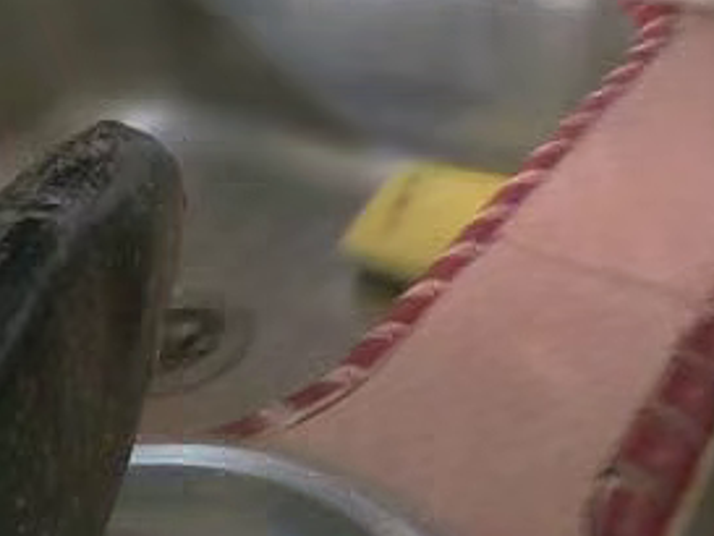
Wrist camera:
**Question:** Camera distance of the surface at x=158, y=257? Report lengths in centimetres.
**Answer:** 9.6

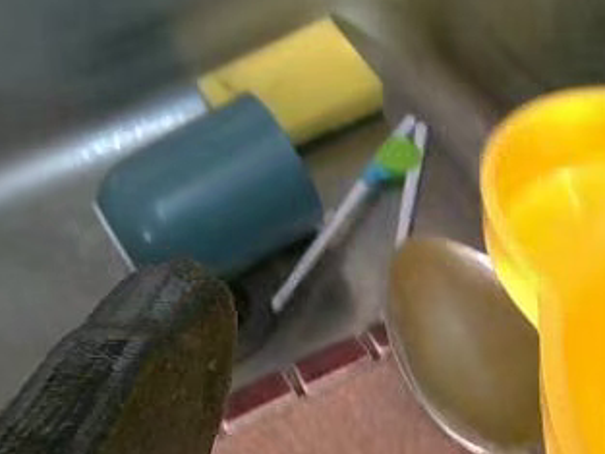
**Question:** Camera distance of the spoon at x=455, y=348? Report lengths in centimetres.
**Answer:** 16.4

